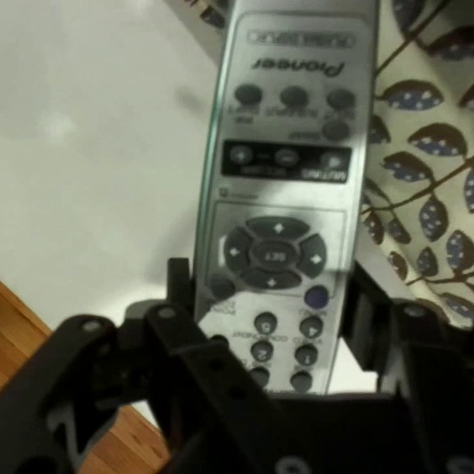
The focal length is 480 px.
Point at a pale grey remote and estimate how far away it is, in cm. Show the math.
Pixel: (282, 182)
Edges: (203, 182), (360, 200)
Apparent size = sqrt((360 - 203)^2 + (200 - 182)^2) = 158 px
Actual size: about 4.6 cm
Distance from the camera = focal length * actual size / apparent size = 480 * 4.6 / 158 = 14.0 cm
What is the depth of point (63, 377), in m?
0.099
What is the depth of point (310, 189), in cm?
14.0
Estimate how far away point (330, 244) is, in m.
0.141
